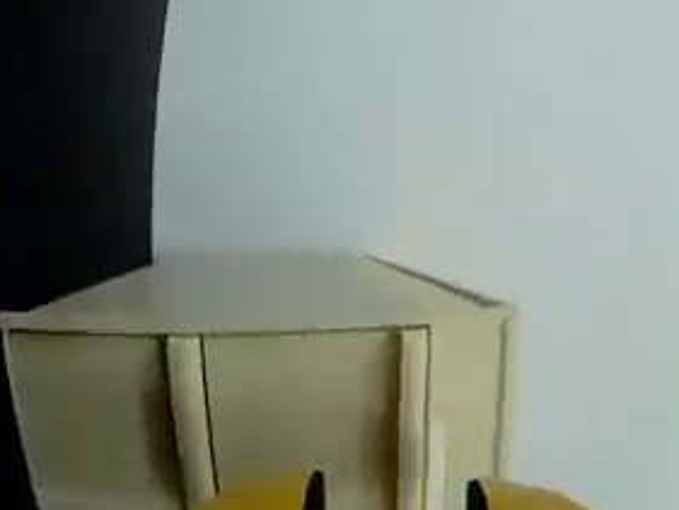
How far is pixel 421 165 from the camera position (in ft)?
1.145

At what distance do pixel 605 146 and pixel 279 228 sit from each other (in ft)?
0.866

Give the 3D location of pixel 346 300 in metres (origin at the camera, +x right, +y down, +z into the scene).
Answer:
(0.002, 0.014, 0.158)

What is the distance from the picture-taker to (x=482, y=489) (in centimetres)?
9.6

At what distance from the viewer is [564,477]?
0.386m

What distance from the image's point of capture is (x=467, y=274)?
0.359m

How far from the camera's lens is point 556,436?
0.380m

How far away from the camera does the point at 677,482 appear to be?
40.8cm

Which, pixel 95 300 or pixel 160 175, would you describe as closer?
pixel 95 300

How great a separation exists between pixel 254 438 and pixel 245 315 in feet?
0.110

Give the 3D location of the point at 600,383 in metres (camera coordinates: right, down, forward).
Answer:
(0.218, 0.111, 0.382)

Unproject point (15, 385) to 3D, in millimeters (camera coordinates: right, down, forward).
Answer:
(-93, 37, 121)

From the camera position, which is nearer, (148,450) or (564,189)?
(148,450)

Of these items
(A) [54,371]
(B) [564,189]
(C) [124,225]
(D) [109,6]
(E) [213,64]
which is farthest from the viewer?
(B) [564,189]

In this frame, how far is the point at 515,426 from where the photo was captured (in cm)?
37.4

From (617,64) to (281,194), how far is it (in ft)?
0.971

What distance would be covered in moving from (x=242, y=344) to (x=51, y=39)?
124mm

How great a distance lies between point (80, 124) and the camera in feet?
0.610

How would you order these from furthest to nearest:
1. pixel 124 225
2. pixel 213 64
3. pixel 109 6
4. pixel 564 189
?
pixel 564 189 > pixel 213 64 > pixel 124 225 > pixel 109 6

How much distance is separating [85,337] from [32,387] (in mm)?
25

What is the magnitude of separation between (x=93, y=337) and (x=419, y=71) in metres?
0.293

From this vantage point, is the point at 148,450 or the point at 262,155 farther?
the point at 262,155

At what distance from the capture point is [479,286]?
1.184 feet
